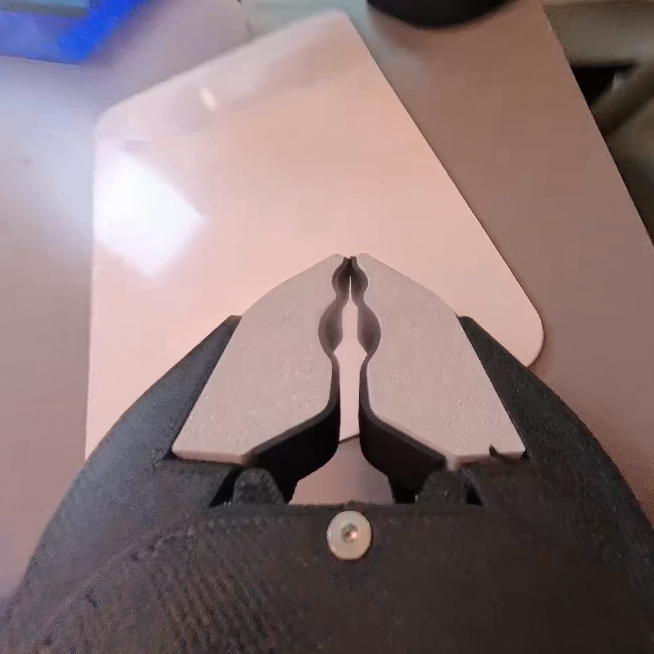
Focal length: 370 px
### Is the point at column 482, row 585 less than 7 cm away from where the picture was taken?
Yes

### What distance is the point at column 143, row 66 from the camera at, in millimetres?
326 mm

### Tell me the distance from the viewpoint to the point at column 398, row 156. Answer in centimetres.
21.3 cm

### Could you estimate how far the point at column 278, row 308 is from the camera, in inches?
3.9 in

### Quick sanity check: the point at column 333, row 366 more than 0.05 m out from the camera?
Yes

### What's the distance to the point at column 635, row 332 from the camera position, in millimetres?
151 mm

